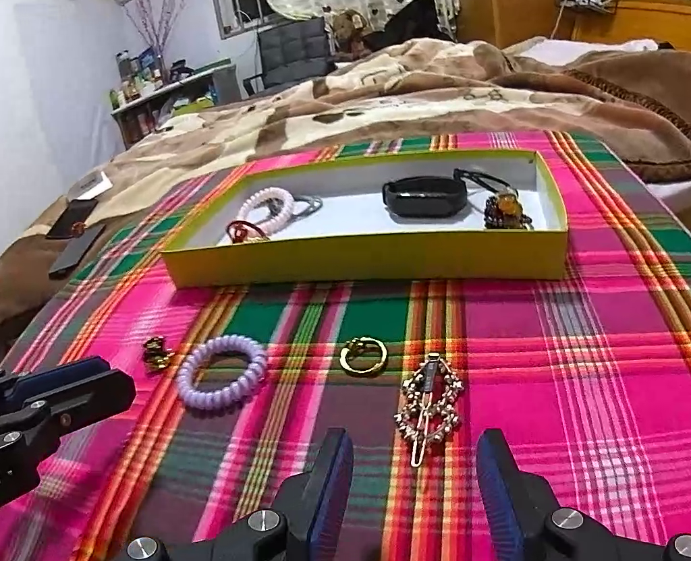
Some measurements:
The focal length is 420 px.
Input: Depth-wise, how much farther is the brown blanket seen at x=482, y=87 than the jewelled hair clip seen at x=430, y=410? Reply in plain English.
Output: Just about 0.891 meters.
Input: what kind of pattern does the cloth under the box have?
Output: it has a colourful plaid pattern with crossing stripes.
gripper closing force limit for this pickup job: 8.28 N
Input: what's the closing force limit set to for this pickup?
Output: it's set to 8.28 N.
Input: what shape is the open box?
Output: it's a long, shallow rectangle.
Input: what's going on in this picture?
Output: robot gripper jaws are reaching toward some small accessories and a shallow open box on a bright cloth, with a bed and a cluttered shelf behind.
